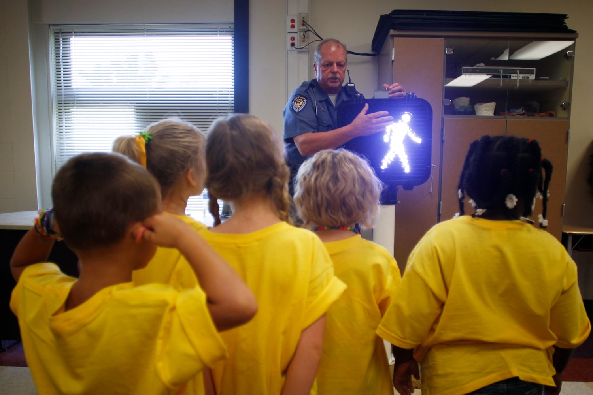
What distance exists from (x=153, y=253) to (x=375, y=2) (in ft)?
10.2

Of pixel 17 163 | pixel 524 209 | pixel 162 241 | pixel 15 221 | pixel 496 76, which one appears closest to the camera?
pixel 162 241

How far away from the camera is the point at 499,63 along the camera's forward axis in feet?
9.38

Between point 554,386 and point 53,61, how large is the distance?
4.10 meters

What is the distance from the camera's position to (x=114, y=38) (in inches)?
132

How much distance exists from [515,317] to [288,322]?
0.56 m

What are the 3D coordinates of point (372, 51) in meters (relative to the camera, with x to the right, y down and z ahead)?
(0.63, -1.22, 3.14)

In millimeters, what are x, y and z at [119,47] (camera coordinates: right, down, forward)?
(-1579, -1333, 3359)

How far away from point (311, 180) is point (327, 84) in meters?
1.01

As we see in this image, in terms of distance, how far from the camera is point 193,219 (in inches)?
41.8

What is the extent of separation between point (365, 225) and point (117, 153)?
2.37 feet

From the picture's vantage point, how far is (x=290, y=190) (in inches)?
71.6

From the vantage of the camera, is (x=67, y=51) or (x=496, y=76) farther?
(x=67, y=51)

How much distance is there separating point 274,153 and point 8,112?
3.49 m

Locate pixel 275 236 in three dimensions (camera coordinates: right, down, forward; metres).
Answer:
(-0.05, 0.08, 0.81)

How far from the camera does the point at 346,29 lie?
317 cm

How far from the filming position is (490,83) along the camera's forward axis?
284cm

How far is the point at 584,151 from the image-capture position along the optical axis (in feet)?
10.5

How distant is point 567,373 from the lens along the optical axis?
2066mm

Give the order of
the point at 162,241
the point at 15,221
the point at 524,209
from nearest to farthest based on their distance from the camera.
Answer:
the point at 162,241, the point at 524,209, the point at 15,221

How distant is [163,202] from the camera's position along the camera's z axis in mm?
1087

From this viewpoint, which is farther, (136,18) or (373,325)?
(136,18)

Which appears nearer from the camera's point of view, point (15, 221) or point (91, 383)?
point (91, 383)
